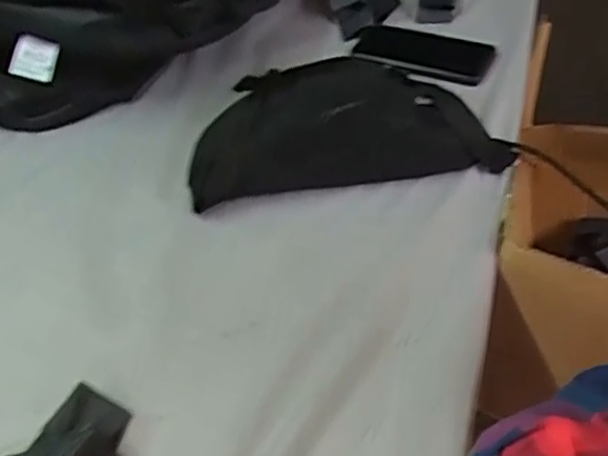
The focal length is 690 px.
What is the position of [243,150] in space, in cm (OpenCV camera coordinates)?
(-5.7, -7.3, 65.5)

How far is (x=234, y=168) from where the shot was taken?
0.657 meters

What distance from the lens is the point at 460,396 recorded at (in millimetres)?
511

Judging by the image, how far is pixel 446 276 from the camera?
55.2cm

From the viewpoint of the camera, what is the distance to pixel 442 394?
20.07 inches

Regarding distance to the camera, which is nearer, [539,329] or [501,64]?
[539,329]

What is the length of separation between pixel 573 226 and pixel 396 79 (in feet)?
1.744

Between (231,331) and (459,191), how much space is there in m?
0.248

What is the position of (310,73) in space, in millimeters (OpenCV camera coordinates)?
(7, -158, 703)

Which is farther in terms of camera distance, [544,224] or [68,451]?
[544,224]

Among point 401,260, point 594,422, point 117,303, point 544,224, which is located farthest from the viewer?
point 544,224

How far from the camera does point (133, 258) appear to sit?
26.12 inches

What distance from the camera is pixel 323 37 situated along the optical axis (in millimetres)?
858

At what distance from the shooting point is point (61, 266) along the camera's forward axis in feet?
2.215

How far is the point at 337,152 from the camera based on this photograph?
0.660m

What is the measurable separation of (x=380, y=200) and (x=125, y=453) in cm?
30.6

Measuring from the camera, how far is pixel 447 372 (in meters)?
0.519

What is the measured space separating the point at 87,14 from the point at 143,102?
0.114 metres

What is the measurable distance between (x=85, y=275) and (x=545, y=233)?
750 millimetres

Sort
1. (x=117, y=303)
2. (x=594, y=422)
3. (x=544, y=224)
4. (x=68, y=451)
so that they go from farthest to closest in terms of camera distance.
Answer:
(x=544, y=224)
(x=117, y=303)
(x=68, y=451)
(x=594, y=422)

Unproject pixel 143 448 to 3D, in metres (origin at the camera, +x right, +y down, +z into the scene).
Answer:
(-0.117, 0.161, 0.507)

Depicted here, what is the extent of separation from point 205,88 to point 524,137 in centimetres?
41.4

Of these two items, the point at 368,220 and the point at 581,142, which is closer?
the point at 368,220
